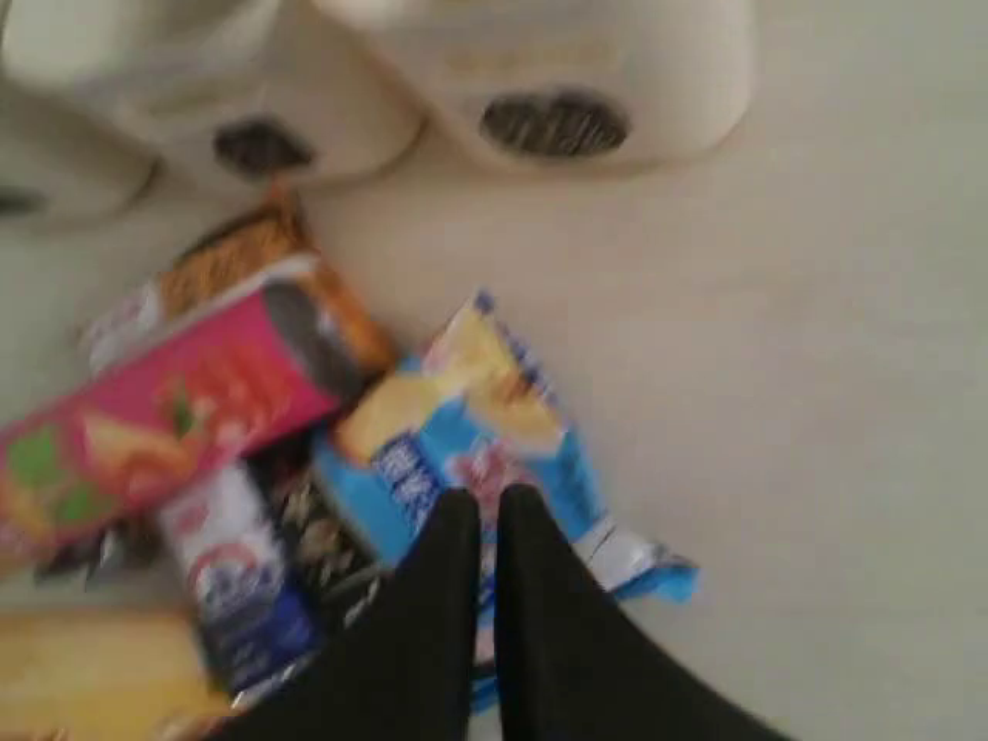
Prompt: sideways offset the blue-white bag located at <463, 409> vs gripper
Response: Left: 1 cm.

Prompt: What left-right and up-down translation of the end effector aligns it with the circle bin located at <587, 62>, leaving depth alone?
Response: Right: 4 cm, up: 7 cm.

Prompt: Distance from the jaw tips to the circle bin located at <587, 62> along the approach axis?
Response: 22 cm.

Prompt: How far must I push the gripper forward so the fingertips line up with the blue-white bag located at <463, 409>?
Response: 20 cm.

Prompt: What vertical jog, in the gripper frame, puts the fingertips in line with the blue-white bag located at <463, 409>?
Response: Down: 8 cm.

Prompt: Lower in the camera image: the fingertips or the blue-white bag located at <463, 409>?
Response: The fingertips.

